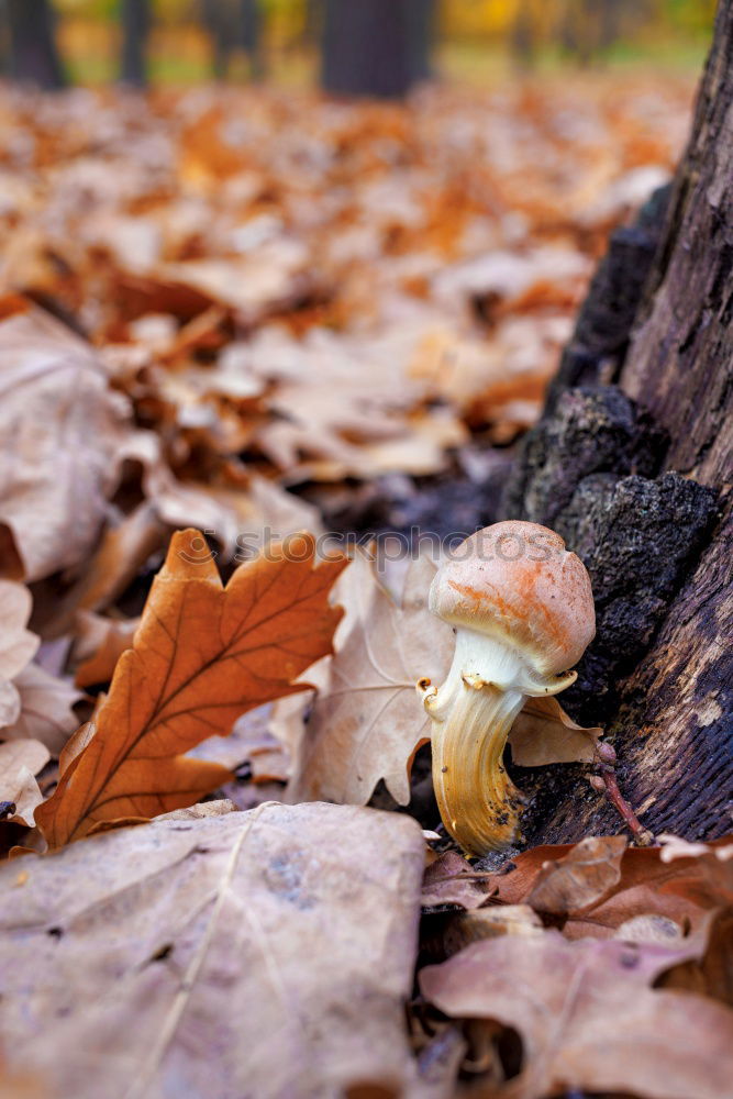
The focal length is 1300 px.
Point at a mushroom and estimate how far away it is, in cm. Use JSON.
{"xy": [500, 667], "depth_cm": 27.5}
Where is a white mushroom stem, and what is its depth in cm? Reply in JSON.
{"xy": [479, 739], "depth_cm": 28.3}
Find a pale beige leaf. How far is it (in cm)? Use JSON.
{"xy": [371, 690], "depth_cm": 32.2}
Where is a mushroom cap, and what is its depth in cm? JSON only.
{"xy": [520, 594], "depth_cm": 26.5}
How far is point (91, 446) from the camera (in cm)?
42.2
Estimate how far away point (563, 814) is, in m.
0.287
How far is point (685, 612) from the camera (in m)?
0.291
